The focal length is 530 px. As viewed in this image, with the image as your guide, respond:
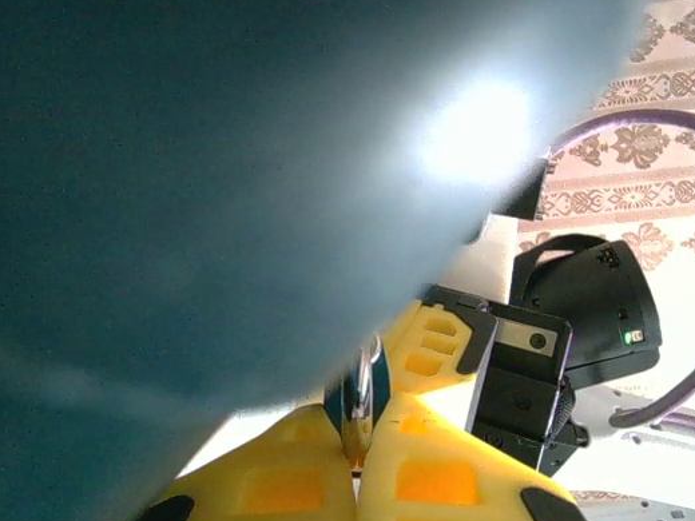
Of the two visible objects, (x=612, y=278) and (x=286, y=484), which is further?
(x=612, y=278)

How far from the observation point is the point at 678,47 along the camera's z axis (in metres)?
0.669

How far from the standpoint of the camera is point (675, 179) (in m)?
0.672

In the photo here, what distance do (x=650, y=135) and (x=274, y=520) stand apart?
2.486 ft

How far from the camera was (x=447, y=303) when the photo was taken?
0.170 metres

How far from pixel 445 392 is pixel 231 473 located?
90mm

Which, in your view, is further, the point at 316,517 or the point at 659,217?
the point at 659,217

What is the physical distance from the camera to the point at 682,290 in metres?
0.675

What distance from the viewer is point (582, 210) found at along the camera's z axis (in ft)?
2.260

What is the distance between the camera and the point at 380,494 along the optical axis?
0.207ft

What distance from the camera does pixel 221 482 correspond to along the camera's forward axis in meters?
0.067

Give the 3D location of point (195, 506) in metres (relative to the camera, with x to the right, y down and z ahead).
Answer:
(-0.018, 0.029, 0.061)

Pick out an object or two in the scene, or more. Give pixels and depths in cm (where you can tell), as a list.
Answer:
- box (247, 122)
- padlock (348, 412): 8.5 cm

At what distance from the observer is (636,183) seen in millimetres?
678

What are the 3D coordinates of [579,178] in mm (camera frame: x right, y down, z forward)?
(305, -108, 688)
